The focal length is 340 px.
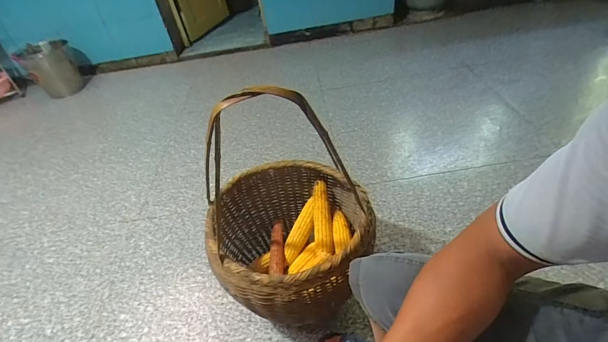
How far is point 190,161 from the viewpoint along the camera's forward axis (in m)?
1.458

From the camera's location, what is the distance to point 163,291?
1.023 m

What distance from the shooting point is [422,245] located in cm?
104.1

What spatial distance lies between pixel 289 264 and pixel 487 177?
774 millimetres

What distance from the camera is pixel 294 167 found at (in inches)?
37.48

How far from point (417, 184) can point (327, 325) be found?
608mm

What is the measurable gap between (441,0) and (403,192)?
1.648 metres

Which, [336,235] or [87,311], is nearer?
[336,235]

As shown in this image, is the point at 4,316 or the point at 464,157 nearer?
the point at 4,316

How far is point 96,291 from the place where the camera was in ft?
3.451

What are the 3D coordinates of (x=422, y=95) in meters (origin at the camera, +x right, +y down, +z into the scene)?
(0.590, -0.379, 1.700)

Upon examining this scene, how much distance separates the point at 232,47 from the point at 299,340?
1.844 metres

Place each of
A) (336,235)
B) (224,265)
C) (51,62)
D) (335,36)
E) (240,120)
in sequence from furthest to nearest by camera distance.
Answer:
(335,36)
(51,62)
(240,120)
(336,235)
(224,265)

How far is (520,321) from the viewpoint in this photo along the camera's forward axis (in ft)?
1.314

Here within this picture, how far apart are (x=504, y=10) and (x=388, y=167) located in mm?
1736

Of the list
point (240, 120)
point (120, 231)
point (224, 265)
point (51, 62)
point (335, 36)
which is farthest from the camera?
point (335, 36)

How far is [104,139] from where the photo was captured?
5.496 feet

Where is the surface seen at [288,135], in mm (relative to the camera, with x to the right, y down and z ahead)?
(-69, -162, 1546)

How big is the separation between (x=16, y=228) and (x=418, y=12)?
2.443 meters

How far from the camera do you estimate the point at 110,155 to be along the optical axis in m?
1.543

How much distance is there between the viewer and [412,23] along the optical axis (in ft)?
7.500

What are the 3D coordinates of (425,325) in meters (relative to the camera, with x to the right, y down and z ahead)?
(0.125, 0.159, 0.351)
